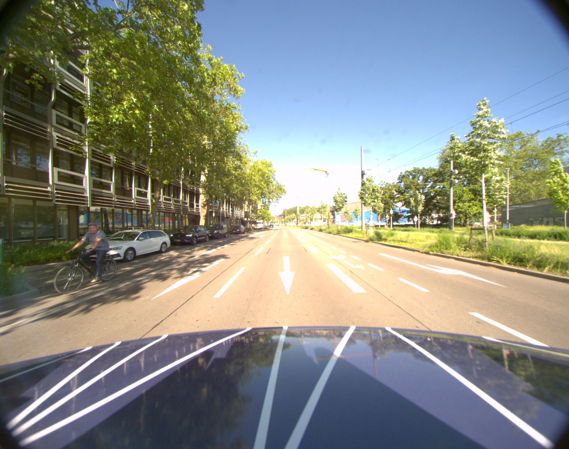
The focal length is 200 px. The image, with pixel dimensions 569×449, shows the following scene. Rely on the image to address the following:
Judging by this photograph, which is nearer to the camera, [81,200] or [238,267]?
[238,267]

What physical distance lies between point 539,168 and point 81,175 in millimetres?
71002

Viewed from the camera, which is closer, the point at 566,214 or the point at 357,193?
the point at 357,193

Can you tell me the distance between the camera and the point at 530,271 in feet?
17.6

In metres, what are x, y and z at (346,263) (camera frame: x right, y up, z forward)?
(2.40, -1.46, 7.93)

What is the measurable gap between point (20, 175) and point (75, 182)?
134 inches

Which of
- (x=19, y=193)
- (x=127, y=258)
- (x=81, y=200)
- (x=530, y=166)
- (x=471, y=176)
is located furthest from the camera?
(x=530, y=166)

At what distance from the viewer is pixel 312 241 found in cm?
1775

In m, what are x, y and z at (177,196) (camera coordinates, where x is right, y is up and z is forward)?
(-18.85, 5.27, 34.80)

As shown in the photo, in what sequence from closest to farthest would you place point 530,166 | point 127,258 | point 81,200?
1. point 127,258
2. point 81,200
3. point 530,166

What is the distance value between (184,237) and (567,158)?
68036mm

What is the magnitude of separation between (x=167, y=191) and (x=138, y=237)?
23.2m

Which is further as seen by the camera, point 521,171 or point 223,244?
point 521,171

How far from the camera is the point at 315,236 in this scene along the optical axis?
2312 cm

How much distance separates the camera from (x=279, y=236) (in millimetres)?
24467

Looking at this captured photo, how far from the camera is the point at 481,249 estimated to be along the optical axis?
8029 mm

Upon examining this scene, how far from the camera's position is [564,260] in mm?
6709

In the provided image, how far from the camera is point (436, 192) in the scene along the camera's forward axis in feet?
137

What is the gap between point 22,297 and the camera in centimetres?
502

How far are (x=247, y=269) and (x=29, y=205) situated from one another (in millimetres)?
17952

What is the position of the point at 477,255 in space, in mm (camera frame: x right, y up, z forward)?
(7578, -1152, 7902)

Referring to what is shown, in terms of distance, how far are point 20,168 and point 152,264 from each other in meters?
12.7

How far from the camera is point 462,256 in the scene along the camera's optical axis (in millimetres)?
7863
